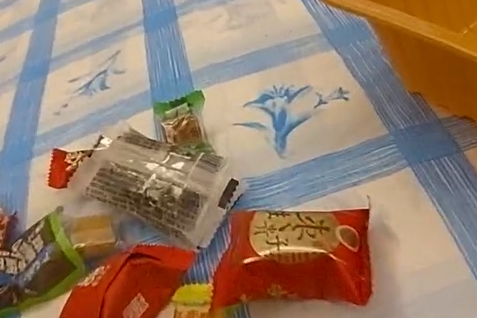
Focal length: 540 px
<question>If the gripper were lined up over the larger red packet at (305, 260) but meant to reach the red square packet at (118, 306), which way should it shift in the image, left or right?
Options: right | left</question>
<answer>left</answer>
<question>With the camera looking straight north, which compass direction, east or west, leads from the larger red packet at (305, 260) toward the red square packet at (118, 306)?
Options: east | west</question>
<answer>west</answer>
